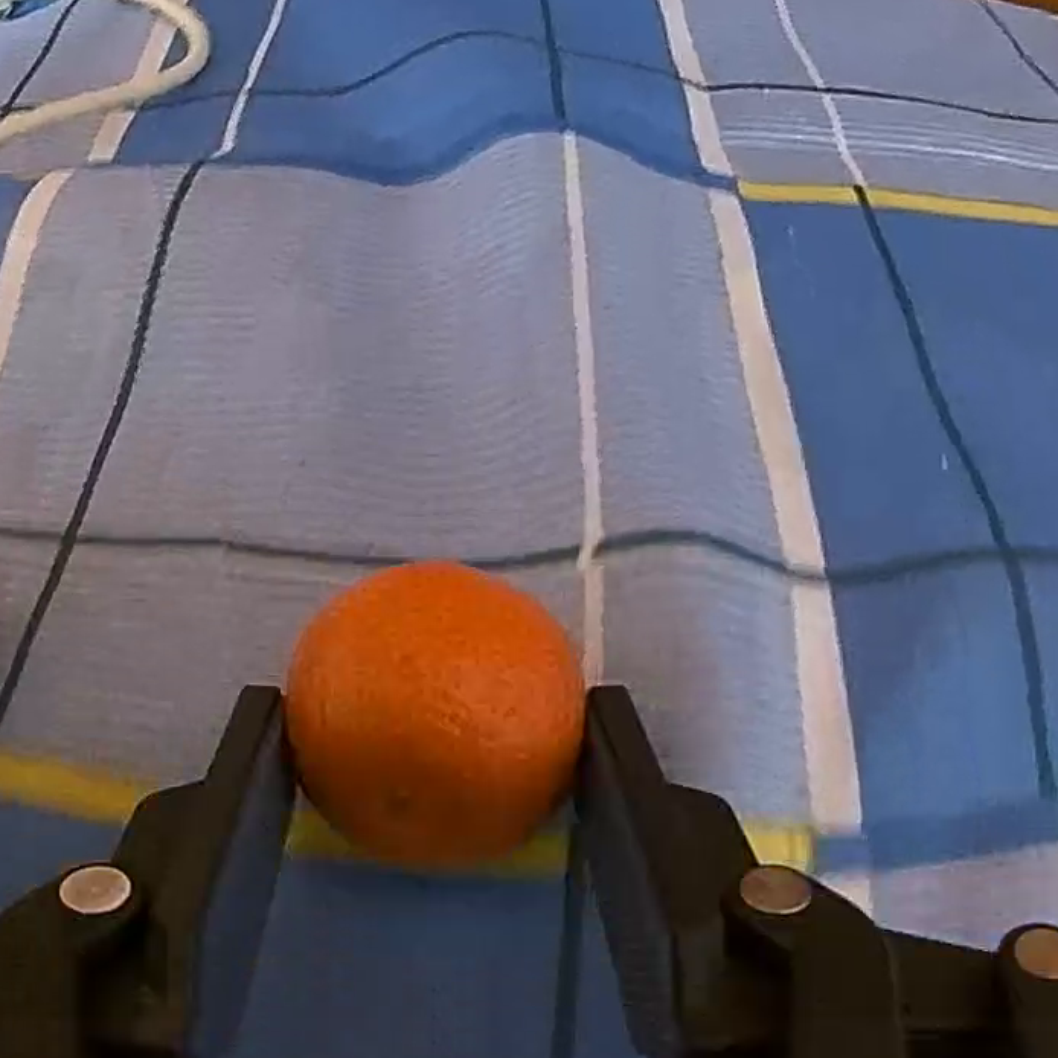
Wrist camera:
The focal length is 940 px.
<question>From where the camera stands, is the blue checked cloth or the orange at (430, 700) closer?</question>
<answer>orange</answer>
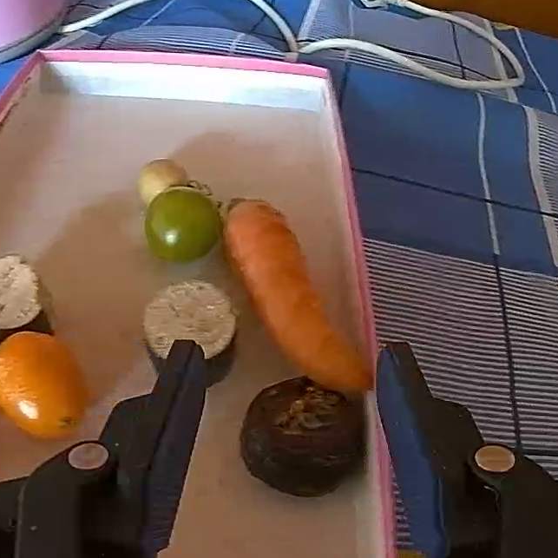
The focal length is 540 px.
<question>From where the camera stands, is the bedspread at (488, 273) or the carrot closer?</question>
<answer>carrot</answer>
